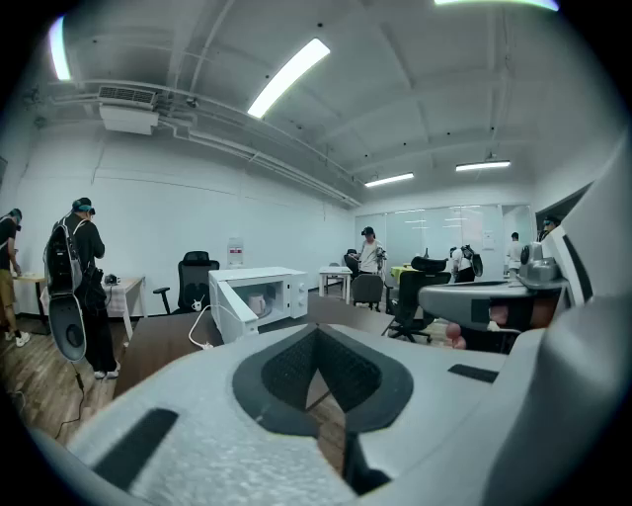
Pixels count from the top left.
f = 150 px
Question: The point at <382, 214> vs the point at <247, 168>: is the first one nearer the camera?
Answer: No.

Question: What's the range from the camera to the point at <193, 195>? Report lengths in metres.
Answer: 1.92 meters.

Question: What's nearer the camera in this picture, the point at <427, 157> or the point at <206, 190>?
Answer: The point at <206, 190>.

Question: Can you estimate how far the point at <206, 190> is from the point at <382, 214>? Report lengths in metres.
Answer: 4.66 meters.

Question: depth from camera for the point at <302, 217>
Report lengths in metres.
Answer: 3.64 meters.

